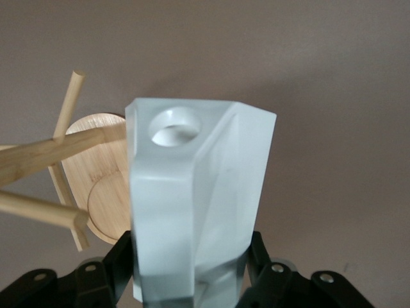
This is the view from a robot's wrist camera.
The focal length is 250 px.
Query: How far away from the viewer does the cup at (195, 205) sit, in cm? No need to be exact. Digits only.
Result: 9
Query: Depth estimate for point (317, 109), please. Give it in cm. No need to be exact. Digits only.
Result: 40
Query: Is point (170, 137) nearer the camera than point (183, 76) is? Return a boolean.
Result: true
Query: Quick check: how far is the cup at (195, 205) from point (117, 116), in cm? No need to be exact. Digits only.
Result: 31
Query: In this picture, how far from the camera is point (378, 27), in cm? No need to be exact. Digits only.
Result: 39
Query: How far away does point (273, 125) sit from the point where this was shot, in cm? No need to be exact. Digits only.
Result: 13
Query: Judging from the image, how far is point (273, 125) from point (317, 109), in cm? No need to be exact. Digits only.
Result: 31
